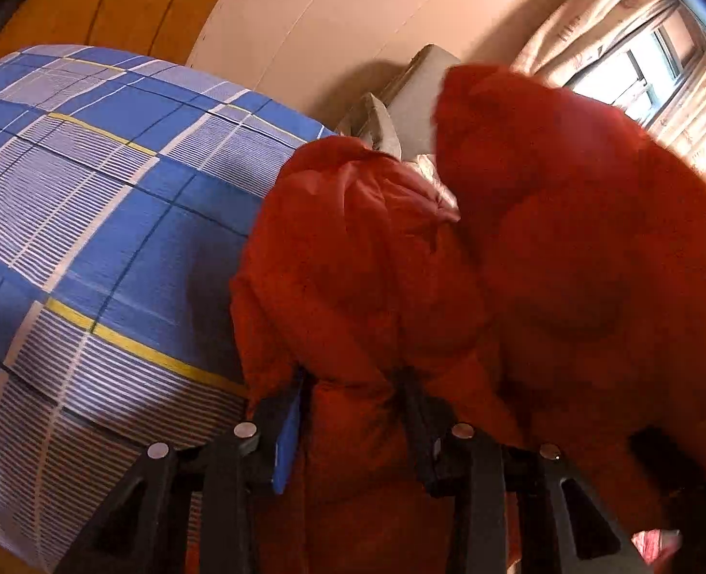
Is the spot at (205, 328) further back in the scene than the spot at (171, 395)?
Yes
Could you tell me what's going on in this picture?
Two black grippers are at a puffy red-orange piece of fabric next to a surface covered in blue checked cloth, with a curtained window behind.
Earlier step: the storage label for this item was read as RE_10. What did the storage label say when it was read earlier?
RE_10
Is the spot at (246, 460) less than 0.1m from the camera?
Yes
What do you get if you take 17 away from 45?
Taking 17 away from 45 leaves 28.
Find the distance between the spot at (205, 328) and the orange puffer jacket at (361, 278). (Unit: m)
Approximately 0.098m
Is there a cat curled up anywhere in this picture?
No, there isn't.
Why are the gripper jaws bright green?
They aren't green; they're black.
